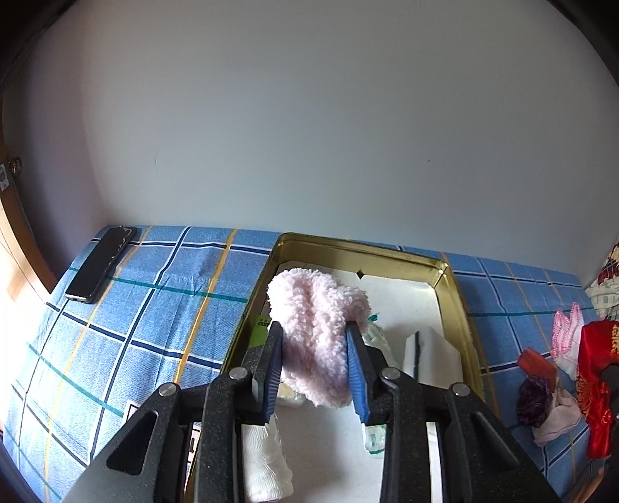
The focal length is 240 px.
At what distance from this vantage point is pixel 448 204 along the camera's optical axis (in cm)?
28.8

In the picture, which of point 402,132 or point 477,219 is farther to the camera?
point 477,219

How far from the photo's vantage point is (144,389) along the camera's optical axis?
0.507ft

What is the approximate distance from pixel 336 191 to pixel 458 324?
211mm

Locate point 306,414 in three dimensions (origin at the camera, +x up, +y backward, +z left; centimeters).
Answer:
(-11.5, -16.0, 0.4)

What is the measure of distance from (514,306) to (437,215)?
192 mm

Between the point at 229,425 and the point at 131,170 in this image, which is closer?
the point at 229,425

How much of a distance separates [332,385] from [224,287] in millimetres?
190

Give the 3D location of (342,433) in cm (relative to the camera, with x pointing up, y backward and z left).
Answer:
(-12.9, -15.0, -2.3)

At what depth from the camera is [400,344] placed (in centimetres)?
21.3

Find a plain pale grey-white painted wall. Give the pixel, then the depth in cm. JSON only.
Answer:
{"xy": [310, 136], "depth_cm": 24.4}

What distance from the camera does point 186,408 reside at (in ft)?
0.20

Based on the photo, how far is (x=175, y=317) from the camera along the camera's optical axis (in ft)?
0.71

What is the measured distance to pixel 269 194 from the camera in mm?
296

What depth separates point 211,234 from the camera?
1.028 feet

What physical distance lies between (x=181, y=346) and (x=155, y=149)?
260 millimetres

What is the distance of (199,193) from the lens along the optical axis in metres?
0.29

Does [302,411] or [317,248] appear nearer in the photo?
[302,411]
